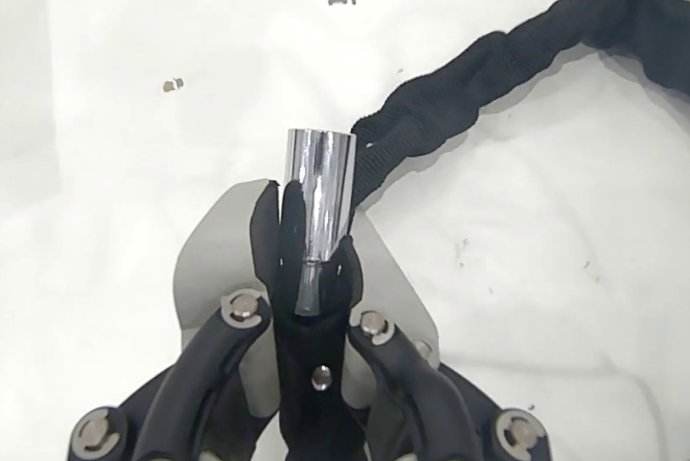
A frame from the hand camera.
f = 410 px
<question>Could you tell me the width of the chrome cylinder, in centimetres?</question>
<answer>Looks like 1.9cm.</answer>
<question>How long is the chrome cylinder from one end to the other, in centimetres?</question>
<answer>It's 4.9cm long.</answer>
